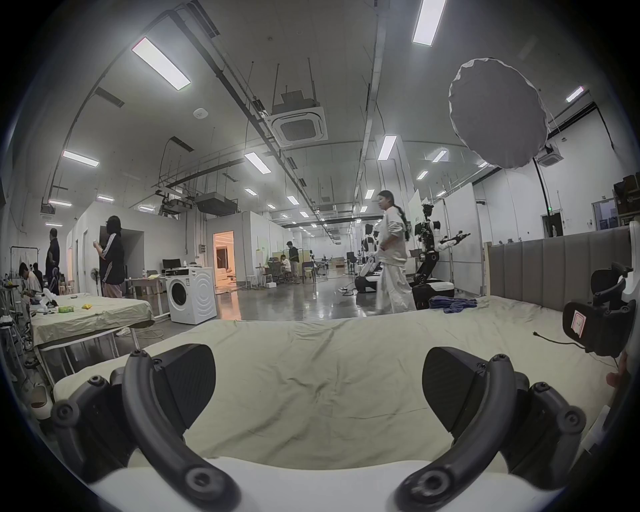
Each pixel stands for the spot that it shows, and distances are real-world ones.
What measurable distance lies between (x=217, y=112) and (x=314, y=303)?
5.905m

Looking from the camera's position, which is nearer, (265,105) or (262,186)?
(265,105)

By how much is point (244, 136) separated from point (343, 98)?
11.382ft

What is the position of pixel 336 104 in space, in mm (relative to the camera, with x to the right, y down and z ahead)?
(501, -4537, 4447)

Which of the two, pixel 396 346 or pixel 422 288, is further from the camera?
pixel 422 288

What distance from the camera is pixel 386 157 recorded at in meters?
4.667

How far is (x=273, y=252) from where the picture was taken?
7.977 m

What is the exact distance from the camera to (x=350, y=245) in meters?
7.937

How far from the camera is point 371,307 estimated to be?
3.065m

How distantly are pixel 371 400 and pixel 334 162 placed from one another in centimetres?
840.7

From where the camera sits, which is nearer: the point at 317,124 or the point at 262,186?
the point at 317,124

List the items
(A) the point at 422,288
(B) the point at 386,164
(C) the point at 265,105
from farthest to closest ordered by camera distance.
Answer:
(B) the point at 386,164, (C) the point at 265,105, (A) the point at 422,288

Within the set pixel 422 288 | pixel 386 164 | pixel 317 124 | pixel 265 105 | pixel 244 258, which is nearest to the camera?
pixel 422 288

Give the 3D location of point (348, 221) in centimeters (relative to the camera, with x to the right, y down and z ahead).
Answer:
(122.9, -156.3, 811.1)

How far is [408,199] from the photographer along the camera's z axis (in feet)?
19.794

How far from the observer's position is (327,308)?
3.347 metres

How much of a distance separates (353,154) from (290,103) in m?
4.943

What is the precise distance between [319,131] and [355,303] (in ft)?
11.296

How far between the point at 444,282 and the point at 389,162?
553.9 centimetres

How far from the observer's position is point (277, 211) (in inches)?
336.88

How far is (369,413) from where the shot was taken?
1.029 ft

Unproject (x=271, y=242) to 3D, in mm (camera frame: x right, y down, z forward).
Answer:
(-2112, -614, 8059)

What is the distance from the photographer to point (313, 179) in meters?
8.414
